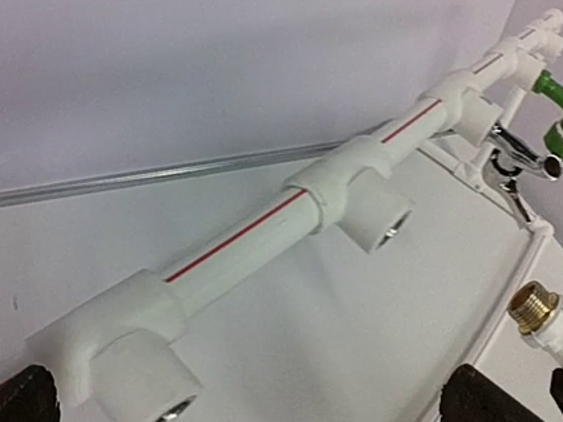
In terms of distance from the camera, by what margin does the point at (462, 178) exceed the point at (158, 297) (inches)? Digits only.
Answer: 26.8
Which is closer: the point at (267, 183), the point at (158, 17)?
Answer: point at (158, 17)
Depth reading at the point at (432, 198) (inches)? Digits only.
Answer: 32.4
